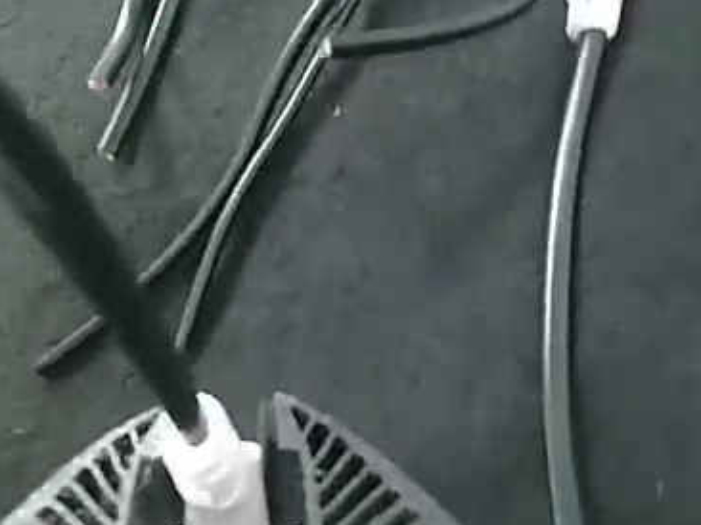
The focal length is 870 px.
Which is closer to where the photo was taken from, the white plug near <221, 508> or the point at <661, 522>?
The white plug near <221, 508>.
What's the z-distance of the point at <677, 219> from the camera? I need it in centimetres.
16.0 centimetres.
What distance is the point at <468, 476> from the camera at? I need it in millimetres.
151 millimetres.
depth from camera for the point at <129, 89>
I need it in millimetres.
210 millimetres.
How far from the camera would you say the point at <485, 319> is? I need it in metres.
0.162 metres.
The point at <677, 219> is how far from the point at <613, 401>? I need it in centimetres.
3.5 centimetres.
